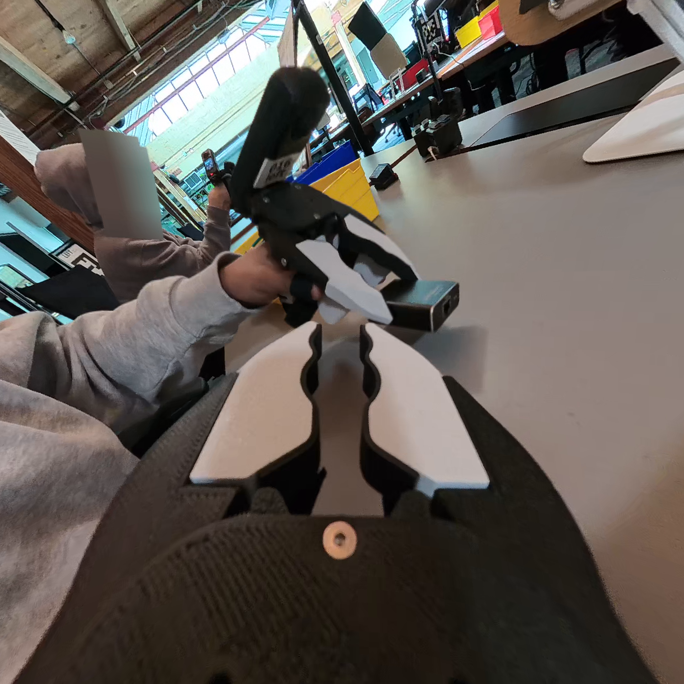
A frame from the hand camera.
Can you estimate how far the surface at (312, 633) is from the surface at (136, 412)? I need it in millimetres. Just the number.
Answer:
435
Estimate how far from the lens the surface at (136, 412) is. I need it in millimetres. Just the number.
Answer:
380
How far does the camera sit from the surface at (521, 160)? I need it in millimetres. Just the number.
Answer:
388
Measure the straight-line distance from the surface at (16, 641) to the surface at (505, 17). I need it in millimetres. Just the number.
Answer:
596
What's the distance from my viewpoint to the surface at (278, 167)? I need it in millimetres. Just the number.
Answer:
227
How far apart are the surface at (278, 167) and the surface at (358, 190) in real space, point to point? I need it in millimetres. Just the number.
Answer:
331
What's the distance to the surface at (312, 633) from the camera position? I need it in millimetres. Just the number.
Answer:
41
